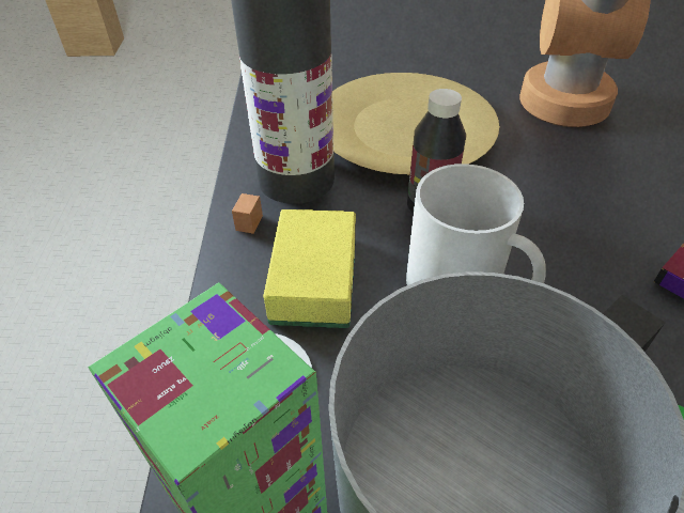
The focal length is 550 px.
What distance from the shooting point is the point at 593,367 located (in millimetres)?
384

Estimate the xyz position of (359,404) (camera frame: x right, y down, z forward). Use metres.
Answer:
(0.013, 0.113, 0.424)

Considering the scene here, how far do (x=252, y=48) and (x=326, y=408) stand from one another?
317 mm

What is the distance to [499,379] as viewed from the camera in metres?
0.46

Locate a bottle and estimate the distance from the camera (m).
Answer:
(436, 138), 0.526 m

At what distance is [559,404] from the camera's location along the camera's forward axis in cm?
43.3

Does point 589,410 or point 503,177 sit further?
point 503,177

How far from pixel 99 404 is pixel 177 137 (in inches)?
43.72

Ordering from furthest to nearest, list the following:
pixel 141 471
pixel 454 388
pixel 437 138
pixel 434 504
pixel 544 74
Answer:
pixel 141 471 > pixel 544 74 > pixel 437 138 > pixel 454 388 > pixel 434 504

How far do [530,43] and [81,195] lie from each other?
5.063ft

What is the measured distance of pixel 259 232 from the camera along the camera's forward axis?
583mm

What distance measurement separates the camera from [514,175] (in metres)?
0.64

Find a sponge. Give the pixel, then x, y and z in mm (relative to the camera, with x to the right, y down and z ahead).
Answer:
(311, 269), at (-27, 12, 492)

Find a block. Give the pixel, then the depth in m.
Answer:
(247, 213), 0.562 m

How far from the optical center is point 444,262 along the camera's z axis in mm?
458

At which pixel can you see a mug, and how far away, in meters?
[472, 210], 0.516 meters

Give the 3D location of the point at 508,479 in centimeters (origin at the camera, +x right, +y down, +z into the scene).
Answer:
(12.0, 16.0, 39.9)

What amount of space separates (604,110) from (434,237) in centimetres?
39.8

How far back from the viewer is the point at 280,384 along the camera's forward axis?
234mm

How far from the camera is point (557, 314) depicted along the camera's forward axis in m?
0.39

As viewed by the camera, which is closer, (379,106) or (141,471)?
(379,106)
